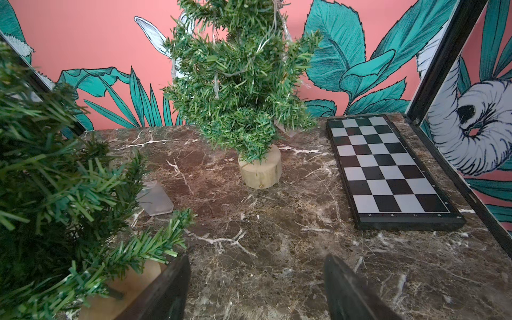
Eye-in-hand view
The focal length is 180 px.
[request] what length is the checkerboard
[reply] approx. 279 millimeters
